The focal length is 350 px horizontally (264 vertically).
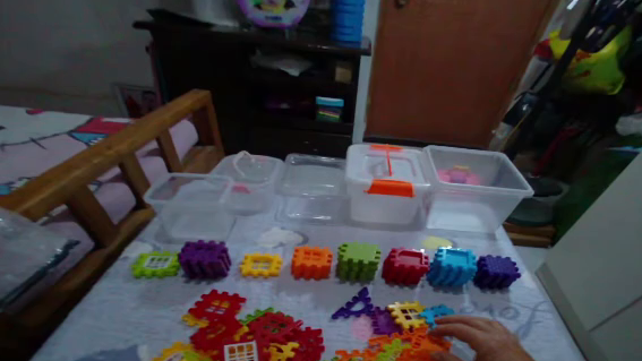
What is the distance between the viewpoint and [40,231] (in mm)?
483

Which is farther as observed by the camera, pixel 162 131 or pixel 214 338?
pixel 162 131

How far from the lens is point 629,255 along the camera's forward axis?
0.744 meters

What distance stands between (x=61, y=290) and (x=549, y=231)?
1.581 m

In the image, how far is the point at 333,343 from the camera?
35.7 centimetres

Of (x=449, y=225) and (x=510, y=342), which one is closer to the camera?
(x=510, y=342)

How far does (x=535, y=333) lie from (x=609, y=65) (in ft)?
5.243

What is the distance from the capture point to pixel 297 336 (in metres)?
0.352

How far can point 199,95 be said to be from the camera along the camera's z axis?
1.056 metres

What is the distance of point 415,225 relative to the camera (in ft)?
1.997

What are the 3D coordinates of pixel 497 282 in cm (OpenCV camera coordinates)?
(24.6, 18.2, 43.5)

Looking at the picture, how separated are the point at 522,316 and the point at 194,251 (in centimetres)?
45.1

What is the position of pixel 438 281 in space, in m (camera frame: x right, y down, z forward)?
(0.163, 0.182, 0.451)

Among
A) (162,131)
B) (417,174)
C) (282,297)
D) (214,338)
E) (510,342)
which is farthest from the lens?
(162,131)

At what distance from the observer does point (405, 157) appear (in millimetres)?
693

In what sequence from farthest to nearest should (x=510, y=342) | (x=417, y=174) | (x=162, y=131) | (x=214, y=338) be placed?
(x=162, y=131) > (x=417, y=174) > (x=214, y=338) > (x=510, y=342)

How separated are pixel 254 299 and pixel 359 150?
1.308 feet

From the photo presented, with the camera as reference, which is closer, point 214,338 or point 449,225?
point 214,338

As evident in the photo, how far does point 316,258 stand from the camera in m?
0.468

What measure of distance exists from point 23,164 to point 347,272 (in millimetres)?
836

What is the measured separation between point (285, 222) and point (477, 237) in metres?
0.336

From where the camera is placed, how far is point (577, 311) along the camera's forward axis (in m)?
0.890

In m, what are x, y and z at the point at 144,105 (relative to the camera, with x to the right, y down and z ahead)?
(-1.068, -0.563, 2.663)
